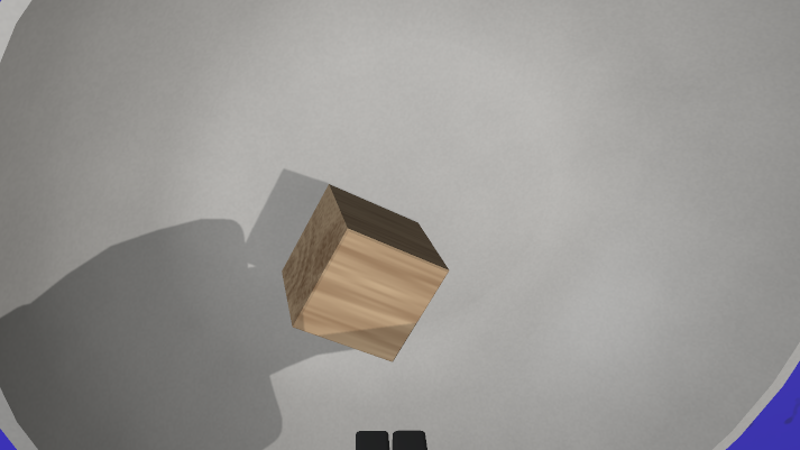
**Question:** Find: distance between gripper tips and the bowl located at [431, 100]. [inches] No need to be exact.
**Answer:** 3 inches

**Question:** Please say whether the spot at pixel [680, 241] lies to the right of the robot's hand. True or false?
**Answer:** true

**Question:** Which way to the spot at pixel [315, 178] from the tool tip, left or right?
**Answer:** left

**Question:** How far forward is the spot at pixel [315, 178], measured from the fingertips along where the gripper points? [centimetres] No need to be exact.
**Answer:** 4 centimetres

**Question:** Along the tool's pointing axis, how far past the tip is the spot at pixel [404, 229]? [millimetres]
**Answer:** 30 millimetres

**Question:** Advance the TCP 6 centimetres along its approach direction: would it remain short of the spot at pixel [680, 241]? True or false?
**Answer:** false

